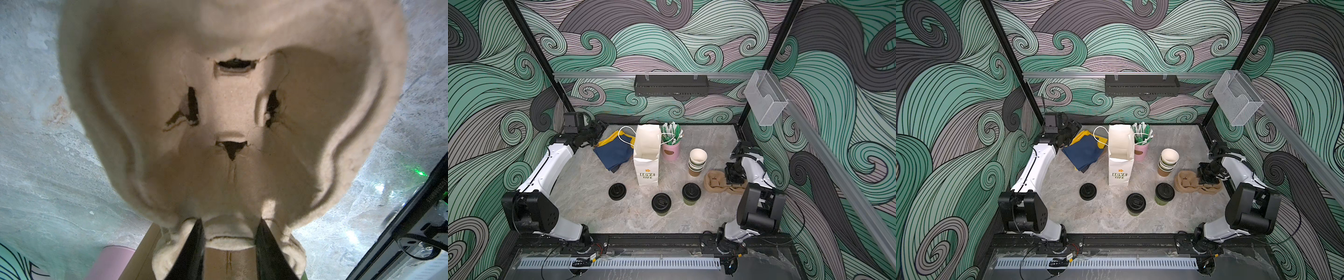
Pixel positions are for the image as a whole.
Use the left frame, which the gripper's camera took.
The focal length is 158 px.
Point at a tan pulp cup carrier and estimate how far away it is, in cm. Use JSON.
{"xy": [227, 109], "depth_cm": 9.6}
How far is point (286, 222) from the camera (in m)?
0.09
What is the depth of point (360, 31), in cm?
4.5
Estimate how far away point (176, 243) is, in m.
0.09
